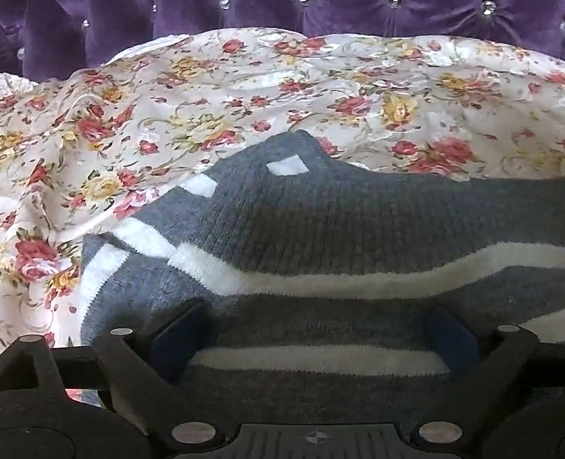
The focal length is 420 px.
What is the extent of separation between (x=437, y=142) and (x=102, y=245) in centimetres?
19.9

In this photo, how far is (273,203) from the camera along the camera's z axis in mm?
179

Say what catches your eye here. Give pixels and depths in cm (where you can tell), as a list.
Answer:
- striped sweater [433, 244]: 15.0 cm
- flowered bedspread [41, 154]

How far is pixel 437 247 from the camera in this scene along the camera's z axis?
0.15 metres

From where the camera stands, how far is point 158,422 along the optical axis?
6.6 cm

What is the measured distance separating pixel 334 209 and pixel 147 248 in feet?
0.26

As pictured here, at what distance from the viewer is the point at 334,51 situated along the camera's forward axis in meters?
0.37

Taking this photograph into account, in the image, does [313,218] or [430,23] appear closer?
[313,218]

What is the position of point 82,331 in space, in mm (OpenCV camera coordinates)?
(-75, 38, 141)

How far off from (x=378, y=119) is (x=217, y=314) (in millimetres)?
179

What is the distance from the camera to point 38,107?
34.9 centimetres

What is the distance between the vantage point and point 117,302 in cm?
14.5

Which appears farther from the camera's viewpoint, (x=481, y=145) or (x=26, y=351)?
(x=481, y=145)

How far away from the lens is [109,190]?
9.24 inches

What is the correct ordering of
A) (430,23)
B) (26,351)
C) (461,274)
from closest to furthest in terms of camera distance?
(26,351)
(461,274)
(430,23)

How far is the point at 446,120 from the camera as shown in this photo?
9.93 inches

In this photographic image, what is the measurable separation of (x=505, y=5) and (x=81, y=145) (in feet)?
1.31

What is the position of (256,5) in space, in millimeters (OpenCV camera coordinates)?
(-32, -245, 412)
